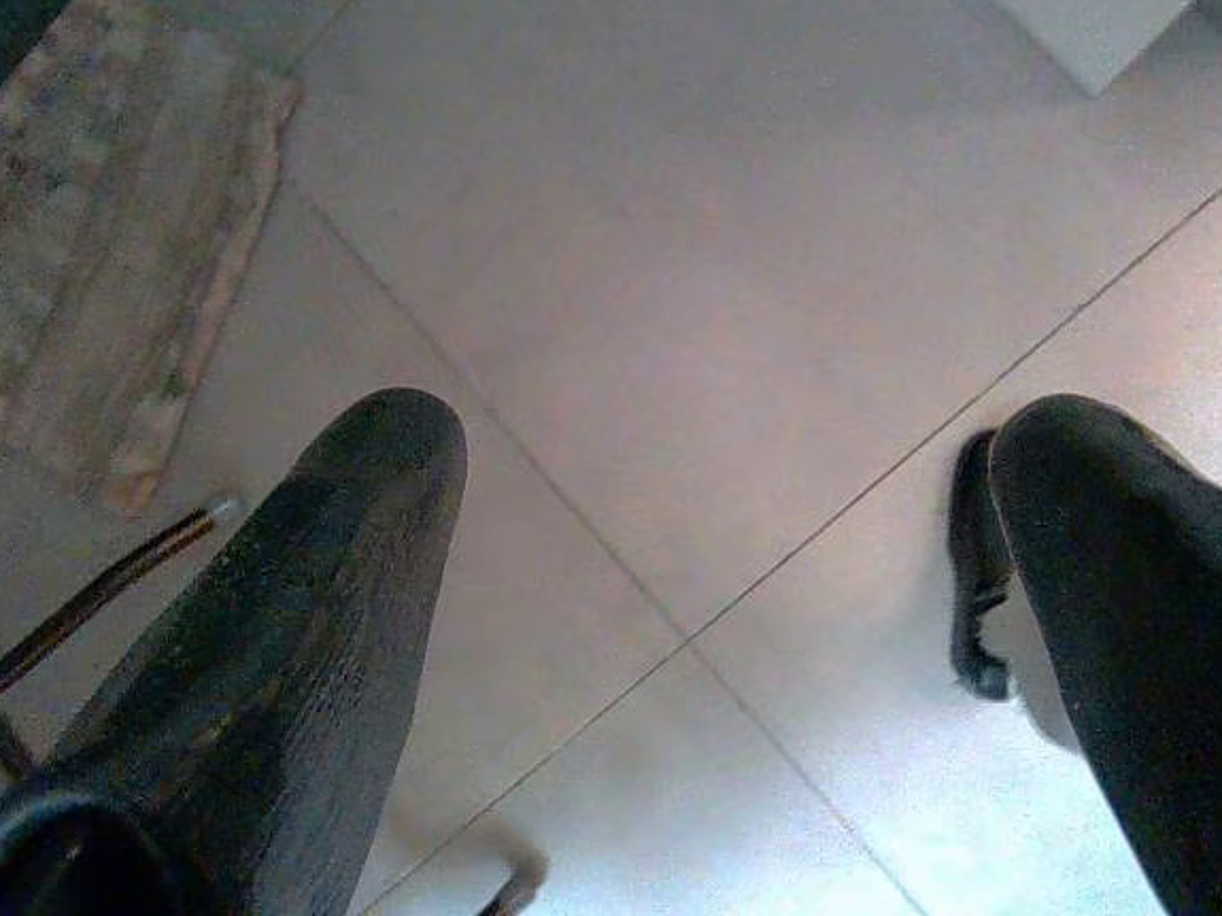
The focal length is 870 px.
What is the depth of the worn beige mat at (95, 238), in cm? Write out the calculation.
Physical span ≈ 38.7 cm
Edges: (7, 453), (183, 27)
Span in the image = √((183 - 7)² + (453 - 27)²) = 461 px
Distance = focal length × physical span / span in the image = 870 × 38.7 / 461 = 73.0 cm
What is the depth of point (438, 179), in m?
0.673
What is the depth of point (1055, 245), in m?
0.587
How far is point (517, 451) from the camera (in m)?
0.660
